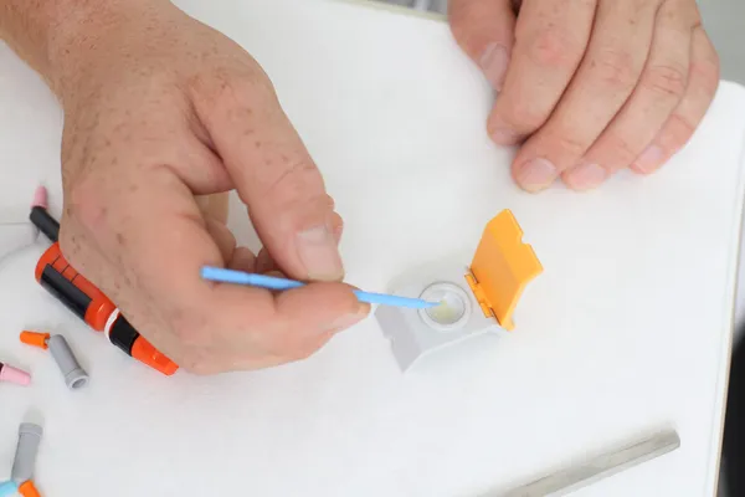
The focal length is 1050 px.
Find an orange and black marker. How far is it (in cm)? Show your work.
Pixel: (90, 298)
Opposite edges: (30, 215), (169, 375)
Apparent size = √((169 - 30)² + (375 - 215)²) = 212 px
Actual size ≈ 9.0 cm
Depth = focal length × actual size / apparent size = 1050 × 9.0 / 212 = 44.6 cm
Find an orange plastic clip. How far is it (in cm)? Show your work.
Pixel: (502, 269)
Opposite edges: (499, 324), (507, 210)
Apparent size = √((507 - 499)² + (324 - 210)²) = 114 px
Actual size ≈ 4.8 cm
Depth = focal length × actual size / apparent size = 1050 × 4.8 / 114 = 44.2 cm
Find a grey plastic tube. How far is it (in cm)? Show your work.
Pixel: (26, 452)
Opposite edges: (19, 483), (32, 423)
Apparent size = √((32 - 19)² + (483 - 423)²) = 61 px
Actual size ≈ 2.5 cm
Depth = focal length × actual size / apparent size = 1050 × 2.5 / 61 = 43.0 cm
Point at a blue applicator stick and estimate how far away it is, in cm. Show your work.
Pixel: (296, 283)
Opposite edges: (201, 271), (435, 306)
Apparent size = √((435 - 201)² + (306 - 271)²) = 237 px
Actual size ≈ 8.7 cm
Depth = focal length × actual size / apparent size = 1050 × 8.7 / 237 = 38.5 cm
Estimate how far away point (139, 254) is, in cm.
38.8
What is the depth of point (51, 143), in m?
0.494
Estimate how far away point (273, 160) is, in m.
0.400
